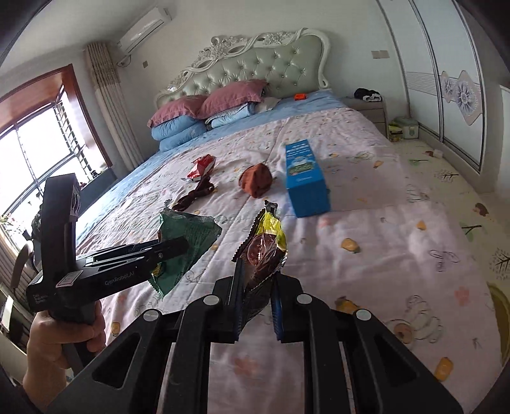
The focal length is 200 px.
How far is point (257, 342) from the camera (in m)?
0.130
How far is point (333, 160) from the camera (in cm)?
34.0
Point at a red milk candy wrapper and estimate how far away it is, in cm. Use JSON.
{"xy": [204, 164], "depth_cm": 50.8}
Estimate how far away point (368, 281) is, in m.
0.136
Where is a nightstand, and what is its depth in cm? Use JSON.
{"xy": [374, 111], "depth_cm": 126.6}
